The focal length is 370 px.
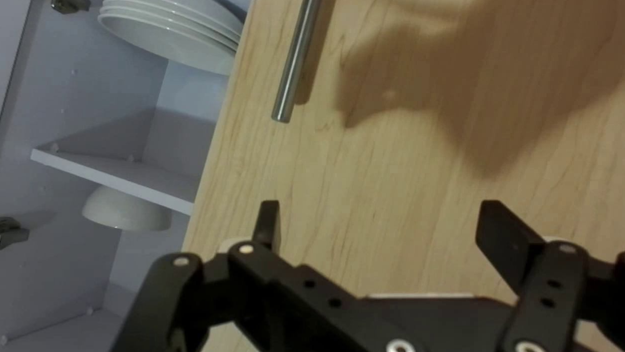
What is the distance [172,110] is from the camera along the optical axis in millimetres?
741

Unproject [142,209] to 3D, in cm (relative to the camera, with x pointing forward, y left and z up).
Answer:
(58.9, 27.4, -5.3)

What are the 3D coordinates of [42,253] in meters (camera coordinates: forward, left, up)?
(0.602, 0.444, -0.128)

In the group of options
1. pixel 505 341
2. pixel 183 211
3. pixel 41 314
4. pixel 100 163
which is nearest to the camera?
pixel 505 341

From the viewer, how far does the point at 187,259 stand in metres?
0.107

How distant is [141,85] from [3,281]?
0.391m

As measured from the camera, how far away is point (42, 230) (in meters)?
0.590

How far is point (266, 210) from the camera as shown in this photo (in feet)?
0.466

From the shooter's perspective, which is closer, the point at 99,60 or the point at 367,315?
the point at 367,315

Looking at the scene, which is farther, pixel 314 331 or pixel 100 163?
pixel 100 163

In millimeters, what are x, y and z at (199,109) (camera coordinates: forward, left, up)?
(725, 222, 131)

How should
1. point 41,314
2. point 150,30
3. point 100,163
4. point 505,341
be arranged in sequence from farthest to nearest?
point 41,314 > point 100,163 > point 150,30 > point 505,341

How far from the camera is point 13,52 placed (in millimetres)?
480

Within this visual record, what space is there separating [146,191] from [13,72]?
238mm

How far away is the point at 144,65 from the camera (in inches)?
27.54

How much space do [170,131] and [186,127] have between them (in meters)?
0.037

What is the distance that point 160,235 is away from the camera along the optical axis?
2.404 ft

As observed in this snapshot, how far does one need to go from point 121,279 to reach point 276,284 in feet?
2.593

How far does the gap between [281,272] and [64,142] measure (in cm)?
62.8

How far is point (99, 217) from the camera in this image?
22.22 inches

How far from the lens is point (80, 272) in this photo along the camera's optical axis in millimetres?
688

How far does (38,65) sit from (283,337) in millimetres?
599

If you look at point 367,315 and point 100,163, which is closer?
point 367,315
